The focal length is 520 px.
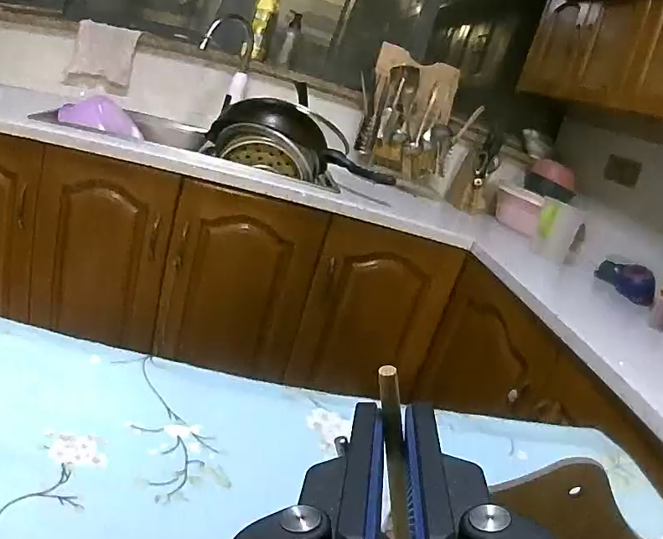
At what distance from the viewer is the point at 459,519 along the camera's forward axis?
0.075 meters

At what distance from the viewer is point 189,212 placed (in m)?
1.143

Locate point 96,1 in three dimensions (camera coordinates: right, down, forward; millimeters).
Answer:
(-862, -949, 1526)

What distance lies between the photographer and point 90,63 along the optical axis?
1.449 meters

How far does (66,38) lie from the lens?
143.3 cm

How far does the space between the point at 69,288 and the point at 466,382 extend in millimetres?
985

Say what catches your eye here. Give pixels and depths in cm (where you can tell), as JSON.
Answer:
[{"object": "slim utensil", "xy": [386, 380]}, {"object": "blue floral cloth", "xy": [51, 510], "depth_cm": 27.5}, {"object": "white counter", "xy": [596, 301]}, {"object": "utensil rack", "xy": [416, 116], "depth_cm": 148.9}]

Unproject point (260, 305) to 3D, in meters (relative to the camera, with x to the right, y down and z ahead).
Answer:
(-0.175, 0.087, 1.253)

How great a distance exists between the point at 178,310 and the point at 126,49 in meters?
0.876

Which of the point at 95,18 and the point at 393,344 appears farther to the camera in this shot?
the point at 95,18

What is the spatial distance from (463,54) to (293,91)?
70.1 centimetres

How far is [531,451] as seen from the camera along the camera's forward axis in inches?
19.60

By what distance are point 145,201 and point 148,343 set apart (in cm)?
36.5

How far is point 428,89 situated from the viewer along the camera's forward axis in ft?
4.795

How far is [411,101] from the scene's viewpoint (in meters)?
1.471

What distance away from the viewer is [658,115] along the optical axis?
3.368 feet

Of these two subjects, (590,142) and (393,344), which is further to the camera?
(590,142)

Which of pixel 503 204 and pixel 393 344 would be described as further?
pixel 503 204
